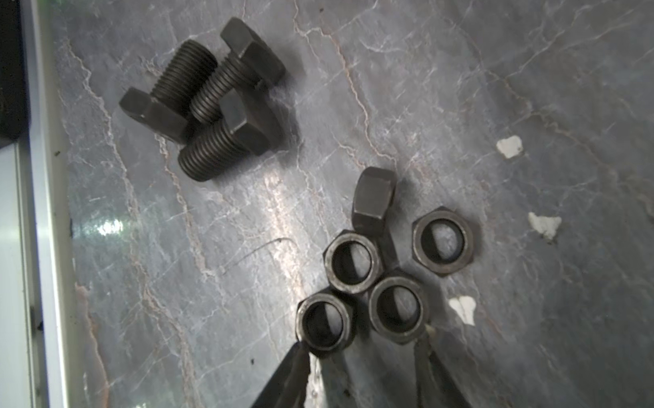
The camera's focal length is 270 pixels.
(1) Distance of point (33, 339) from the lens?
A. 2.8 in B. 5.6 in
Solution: B. 5.6 in
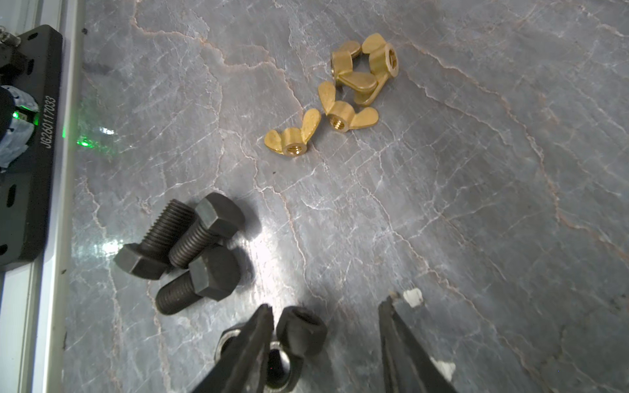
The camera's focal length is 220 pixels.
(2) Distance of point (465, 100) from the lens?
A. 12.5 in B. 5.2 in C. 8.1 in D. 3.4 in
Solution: B. 5.2 in
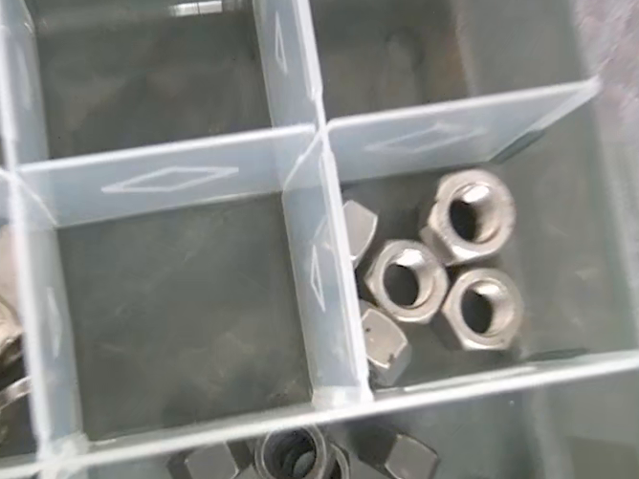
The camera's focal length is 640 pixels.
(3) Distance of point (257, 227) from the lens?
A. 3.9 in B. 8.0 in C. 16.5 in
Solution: B. 8.0 in
